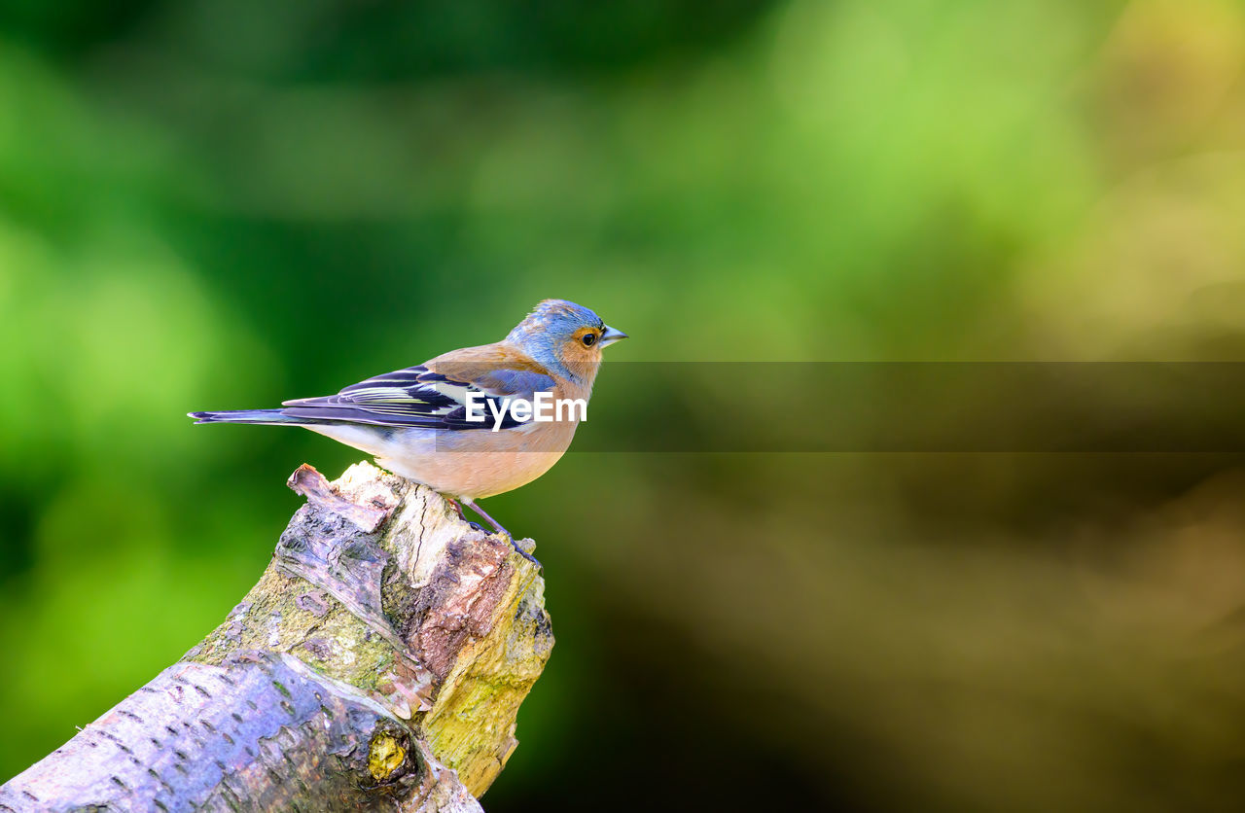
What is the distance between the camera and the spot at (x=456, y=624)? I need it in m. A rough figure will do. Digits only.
0.32

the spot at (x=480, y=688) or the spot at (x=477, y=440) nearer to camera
spot at (x=480, y=688)

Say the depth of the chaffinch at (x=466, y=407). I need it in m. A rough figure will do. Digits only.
0.40

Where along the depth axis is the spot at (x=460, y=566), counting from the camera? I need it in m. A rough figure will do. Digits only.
0.32

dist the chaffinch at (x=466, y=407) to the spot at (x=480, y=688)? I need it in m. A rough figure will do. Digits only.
0.11

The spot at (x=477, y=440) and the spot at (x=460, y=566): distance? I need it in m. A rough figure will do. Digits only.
0.07

